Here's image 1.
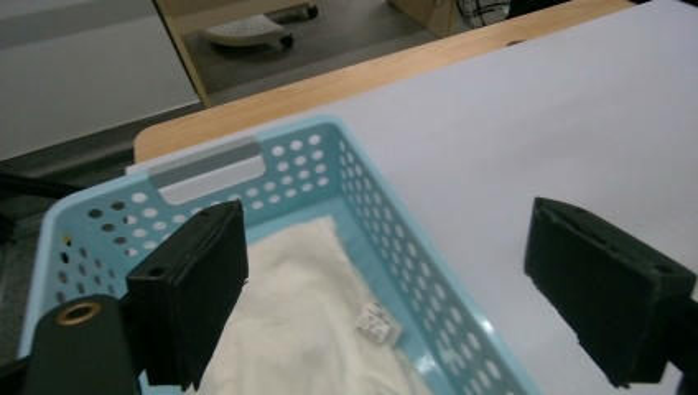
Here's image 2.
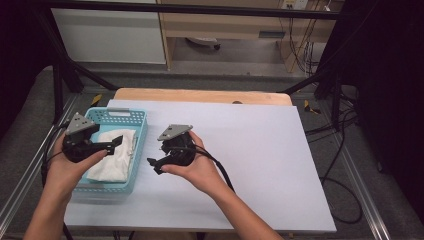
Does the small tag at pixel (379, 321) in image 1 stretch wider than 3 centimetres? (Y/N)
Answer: N.
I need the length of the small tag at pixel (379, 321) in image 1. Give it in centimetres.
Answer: 3.0 centimetres.
